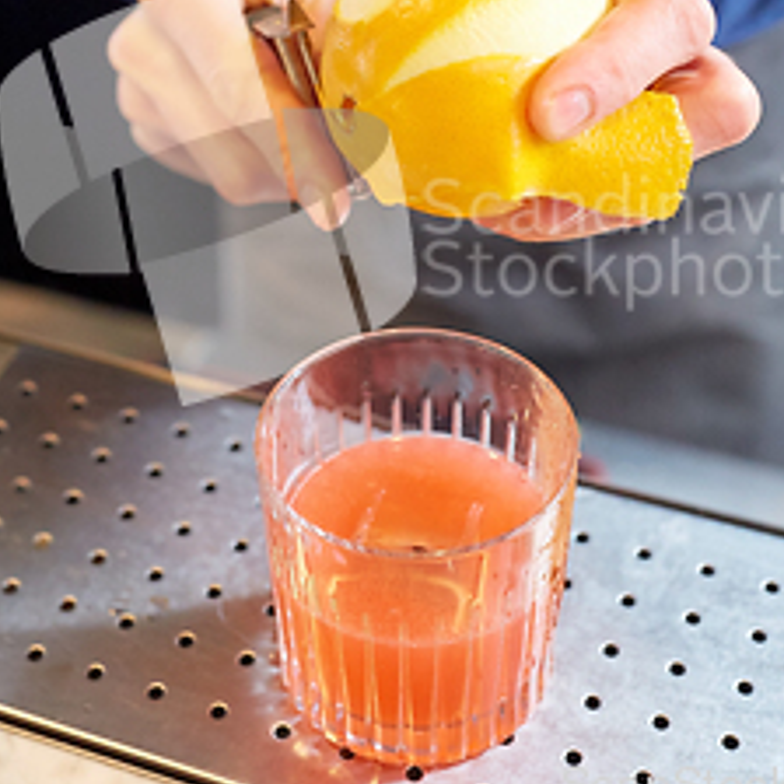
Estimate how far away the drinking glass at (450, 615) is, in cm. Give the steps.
Opposite edges: (415, 329), (418, 767)
True span ≈ 17.7 cm
Span in pixels = √((418 - 415)² + (767 - 329)²) = 438 px
Focal length ≈ 1490 px
Distance from the camera = focal length × true span / span in pixels = 1490 × 17.7 / 438 = 60.2 cm
